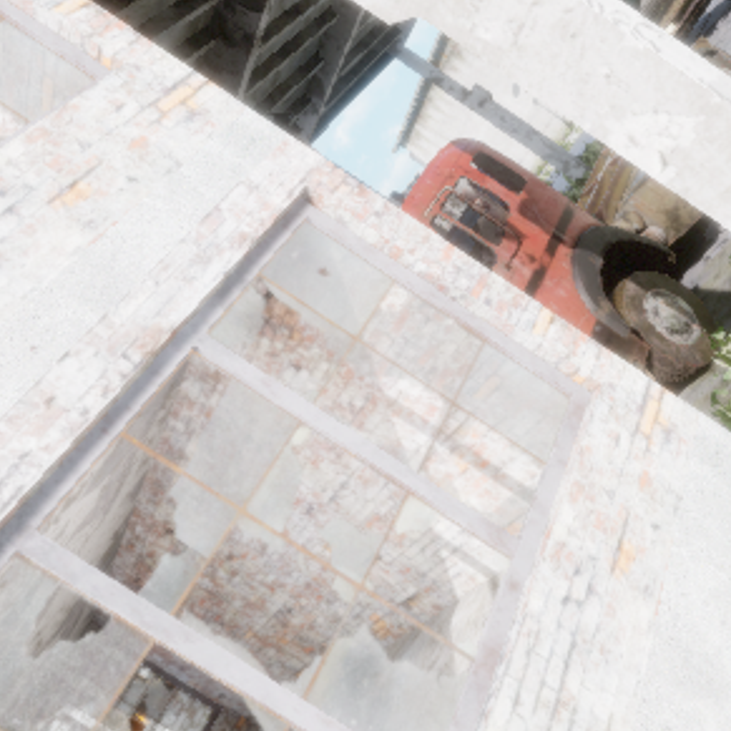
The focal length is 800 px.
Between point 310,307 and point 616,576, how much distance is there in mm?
2713

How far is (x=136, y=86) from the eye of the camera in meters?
4.83

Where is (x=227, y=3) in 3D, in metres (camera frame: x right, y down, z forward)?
(-2.26, -6.00, 13.43)

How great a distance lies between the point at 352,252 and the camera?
4996mm

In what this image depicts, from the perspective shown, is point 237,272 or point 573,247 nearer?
point 237,272

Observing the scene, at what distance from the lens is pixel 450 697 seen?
20.4ft

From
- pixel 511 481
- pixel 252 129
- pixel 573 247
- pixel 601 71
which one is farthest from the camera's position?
pixel 573 247

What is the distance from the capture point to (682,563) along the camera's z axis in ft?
14.6

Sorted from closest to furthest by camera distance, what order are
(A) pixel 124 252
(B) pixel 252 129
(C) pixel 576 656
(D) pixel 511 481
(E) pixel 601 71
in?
(C) pixel 576 656
(A) pixel 124 252
(E) pixel 601 71
(B) pixel 252 129
(D) pixel 511 481

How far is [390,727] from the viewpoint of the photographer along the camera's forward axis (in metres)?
7.11

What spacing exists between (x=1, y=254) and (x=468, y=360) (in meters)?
2.86

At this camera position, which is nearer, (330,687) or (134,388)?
(134,388)

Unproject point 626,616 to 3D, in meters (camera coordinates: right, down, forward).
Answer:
(1.36, 1.30, 4.12)

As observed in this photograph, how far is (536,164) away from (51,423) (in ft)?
150

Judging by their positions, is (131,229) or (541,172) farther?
(541,172)

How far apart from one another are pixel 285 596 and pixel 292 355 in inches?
160

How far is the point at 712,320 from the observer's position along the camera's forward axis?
8.85 m

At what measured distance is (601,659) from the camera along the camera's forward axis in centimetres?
393

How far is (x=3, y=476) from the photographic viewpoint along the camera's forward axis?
336cm

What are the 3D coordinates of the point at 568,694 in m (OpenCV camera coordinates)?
(0.97, 1.56, 3.77)

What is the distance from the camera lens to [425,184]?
324 inches

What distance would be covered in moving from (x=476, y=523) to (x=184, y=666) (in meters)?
9.67

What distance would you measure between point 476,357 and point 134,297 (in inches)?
89.6
